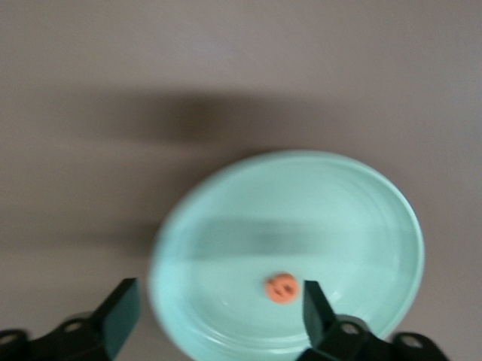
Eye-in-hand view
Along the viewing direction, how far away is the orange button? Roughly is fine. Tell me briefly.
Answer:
It's 23 cm away.
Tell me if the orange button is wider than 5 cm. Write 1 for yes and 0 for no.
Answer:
0
